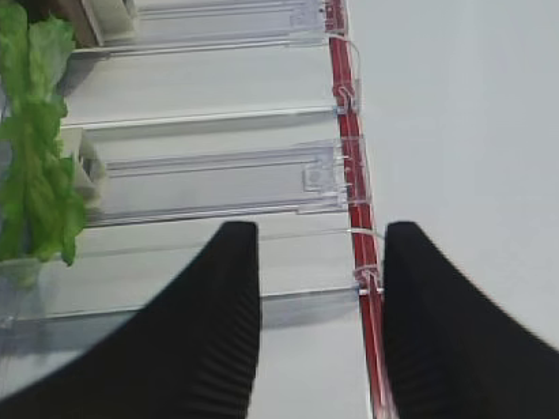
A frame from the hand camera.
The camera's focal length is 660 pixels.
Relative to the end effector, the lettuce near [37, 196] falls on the left.
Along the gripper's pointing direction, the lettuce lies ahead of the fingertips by 0.113 m.
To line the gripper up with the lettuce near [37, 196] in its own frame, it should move 0.105 m to the left and 0.049 m down.
